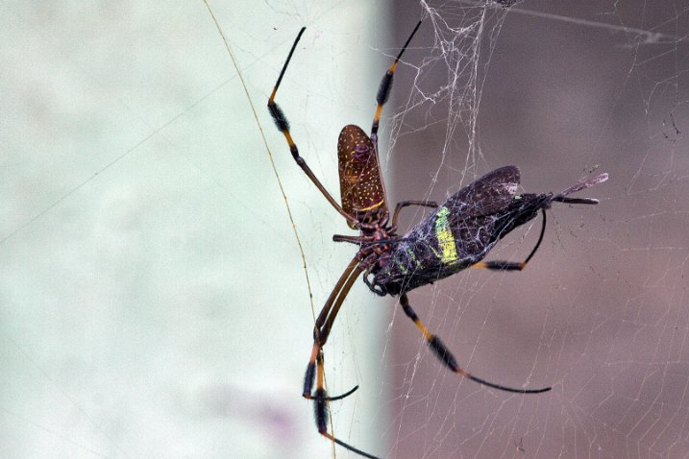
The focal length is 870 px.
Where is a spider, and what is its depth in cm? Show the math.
Position in the image: (417, 247)
Edge pixels: (359, 454), (417, 24)
Size in pixels = √((417 − 359)² + (454 − 24)²) = 434 px
True size ≈ 10.0 cm
Depth = focal length × true size / size in pixels = 870 × 10.0 / 434 = 20.0 cm
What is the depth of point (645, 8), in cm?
27.4
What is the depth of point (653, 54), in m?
0.284
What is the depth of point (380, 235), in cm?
22.4
